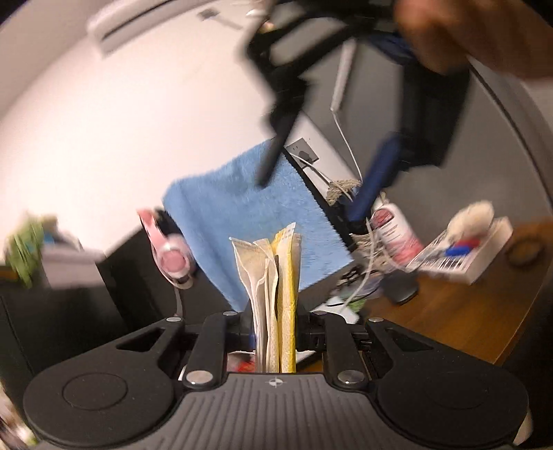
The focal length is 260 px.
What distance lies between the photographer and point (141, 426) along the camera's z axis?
0.127ft

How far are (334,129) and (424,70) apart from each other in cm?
56.6

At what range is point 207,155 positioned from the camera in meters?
0.764

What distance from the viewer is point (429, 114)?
0.394 ft

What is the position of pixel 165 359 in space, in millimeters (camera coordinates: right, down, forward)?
(-34, 36, 68)

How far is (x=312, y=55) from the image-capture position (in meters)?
0.101

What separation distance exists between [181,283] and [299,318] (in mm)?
509

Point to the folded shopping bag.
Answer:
(276, 287)

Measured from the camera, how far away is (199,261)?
52.8 centimetres

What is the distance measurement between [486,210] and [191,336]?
41.0 centimetres

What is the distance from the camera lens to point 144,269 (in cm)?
57.4

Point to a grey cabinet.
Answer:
(500, 165)

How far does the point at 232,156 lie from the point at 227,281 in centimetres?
41.9

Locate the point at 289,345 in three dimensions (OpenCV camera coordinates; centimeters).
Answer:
(0.5, 4.1, 9.7)

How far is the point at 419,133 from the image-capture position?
0.127 meters

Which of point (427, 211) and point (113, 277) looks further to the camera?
point (113, 277)

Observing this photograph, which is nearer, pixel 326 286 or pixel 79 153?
pixel 326 286

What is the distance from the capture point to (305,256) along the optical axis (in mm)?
599

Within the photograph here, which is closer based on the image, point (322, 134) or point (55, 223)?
point (55, 223)
